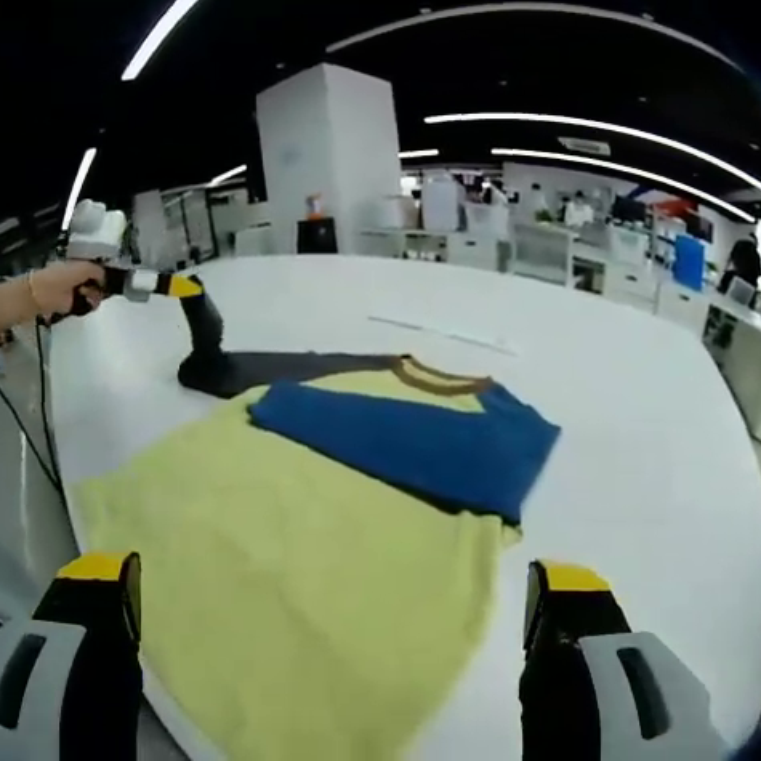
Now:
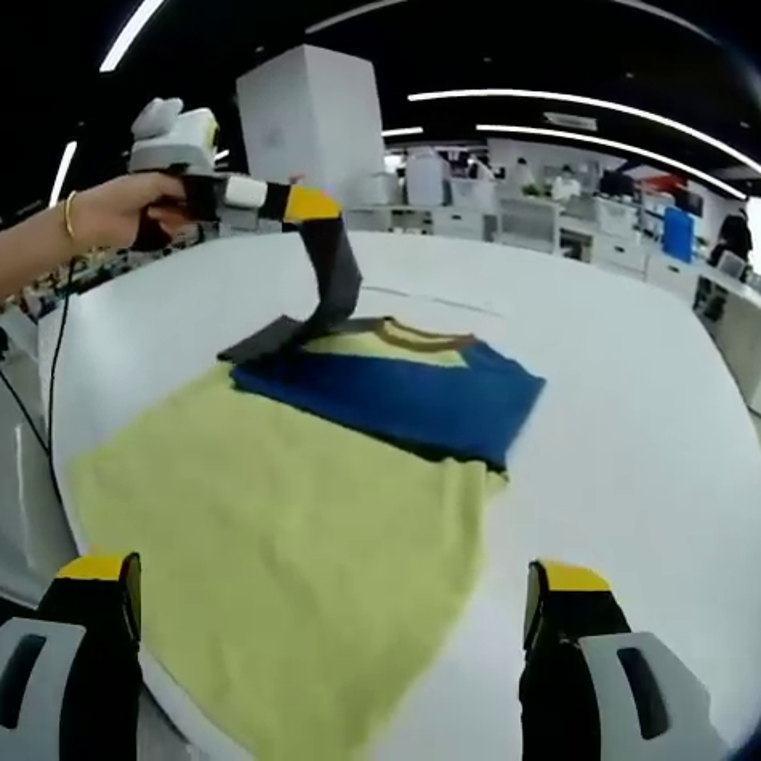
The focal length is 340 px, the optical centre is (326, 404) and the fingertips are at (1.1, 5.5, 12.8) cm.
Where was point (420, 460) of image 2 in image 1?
[436, 512]
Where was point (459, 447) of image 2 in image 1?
[475, 500]
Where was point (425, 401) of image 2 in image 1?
[442, 449]
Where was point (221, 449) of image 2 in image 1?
[237, 488]
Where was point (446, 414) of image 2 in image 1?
[463, 463]
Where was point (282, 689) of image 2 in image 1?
[292, 728]
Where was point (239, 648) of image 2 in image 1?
[251, 688]
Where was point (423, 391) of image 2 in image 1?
[441, 438]
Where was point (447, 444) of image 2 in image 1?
[464, 496]
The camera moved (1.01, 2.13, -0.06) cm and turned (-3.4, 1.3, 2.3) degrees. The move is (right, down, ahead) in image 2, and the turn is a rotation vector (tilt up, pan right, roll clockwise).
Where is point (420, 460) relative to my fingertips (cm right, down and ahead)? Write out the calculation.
In image 1: (436, 512)
Lens distortion: too large to triangulate
Estimated depth ~ 25.1 cm
Right of the camera ~ 7.2 cm
Down from the camera ~ 4.3 cm
From the fingertips = (right, down, depth) - fingertips = (7.2, 4.3, 25.1) - (1.1, 5.5, 12.8) = (6.1, -1.2, 12.3) cm
Would the fingertips close on that exact spot? no
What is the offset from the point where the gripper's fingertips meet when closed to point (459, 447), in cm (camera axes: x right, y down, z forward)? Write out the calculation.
In image 1: (475, 500)
Lens distortion: too large to triangulate
Estimated depth ~ 24.1 cm
Right of the camera ~ 9.9 cm
Down from the camera ~ 3.2 cm
From the fingertips = (right, down, depth) - fingertips = (9.9, 3.2, 24.1) - (1.1, 5.5, 12.8) = (8.8, -2.3, 11.3) cm
Would the fingertips close on that exact spot? no
